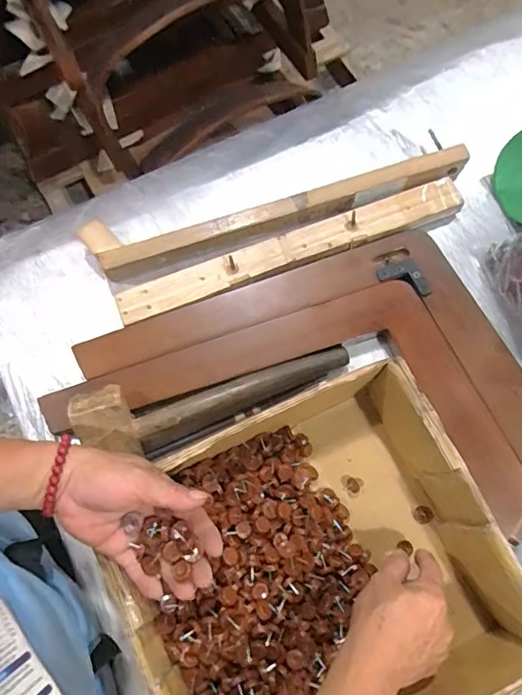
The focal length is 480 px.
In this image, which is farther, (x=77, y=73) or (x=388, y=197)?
(x=77, y=73)

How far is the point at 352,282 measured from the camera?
1.896ft

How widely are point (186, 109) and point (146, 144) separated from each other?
0.146 metres

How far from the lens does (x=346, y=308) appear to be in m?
0.570

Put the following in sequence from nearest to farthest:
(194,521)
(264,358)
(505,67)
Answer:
(194,521) → (264,358) → (505,67)

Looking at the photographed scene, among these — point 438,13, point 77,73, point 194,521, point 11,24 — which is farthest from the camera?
point 438,13

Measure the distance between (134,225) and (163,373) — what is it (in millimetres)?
216

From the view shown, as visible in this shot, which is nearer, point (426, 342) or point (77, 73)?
point (426, 342)

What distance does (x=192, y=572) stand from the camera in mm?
402

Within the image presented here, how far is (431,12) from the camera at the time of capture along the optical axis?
59.71 inches

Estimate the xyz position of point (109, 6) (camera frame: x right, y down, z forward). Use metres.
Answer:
(-0.299, -0.672, 0.952)

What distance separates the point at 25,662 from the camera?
277mm

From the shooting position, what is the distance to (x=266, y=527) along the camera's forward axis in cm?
49.1

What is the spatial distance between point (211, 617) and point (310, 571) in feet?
0.349

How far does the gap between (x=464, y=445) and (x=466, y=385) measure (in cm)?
6.7

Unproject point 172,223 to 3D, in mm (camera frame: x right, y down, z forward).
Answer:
(-120, -168, 651)

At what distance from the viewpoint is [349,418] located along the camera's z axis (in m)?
0.556

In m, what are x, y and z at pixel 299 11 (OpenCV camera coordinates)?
(0.090, -0.794, 1.139)

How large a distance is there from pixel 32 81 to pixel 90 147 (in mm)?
225

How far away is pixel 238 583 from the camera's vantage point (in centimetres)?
46.5

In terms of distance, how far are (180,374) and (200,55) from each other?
97.0 centimetres

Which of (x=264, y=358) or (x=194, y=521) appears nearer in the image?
(x=194, y=521)

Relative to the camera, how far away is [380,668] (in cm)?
37.0
